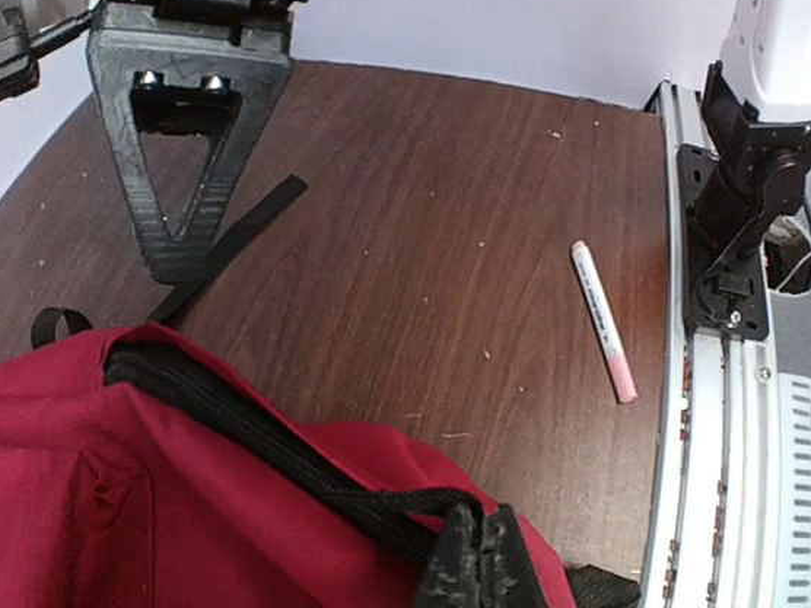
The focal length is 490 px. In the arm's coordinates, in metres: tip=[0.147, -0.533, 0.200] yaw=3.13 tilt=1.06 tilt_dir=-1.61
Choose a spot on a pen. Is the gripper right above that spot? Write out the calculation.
Pen: at (601, 321)
Spot straight below the gripper: (480, 527)
Gap right in the picture ≈ 0.088 m
Gap up in the picture ≈ 0.152 m
Picture right, in the arm's axes = (cos(yaw), sin(yaw)) = (cos(3.13), sin(3.13)) = (-1.000, 0.012)
Picture up, in the arm's axes = (-sin(yaw), cos(yaw)) = (-0.012, -1.000)
Move = gap right × picture right + gap up × picture up = 0.088 × (-1.000, 0.012) + 0.152 × (-0.012, -1.000) = (-0.090, -0.151) m
Goal = tip + move = (0.147, -0.533) + (-0.090, -0.151) = (0.057, -0.684) m
Length of the move = √((-0.090)² + (-0.151)²) = 0.176 m
Lined up (within 0.02 m)? 0.176 ≥ 0.02, so no
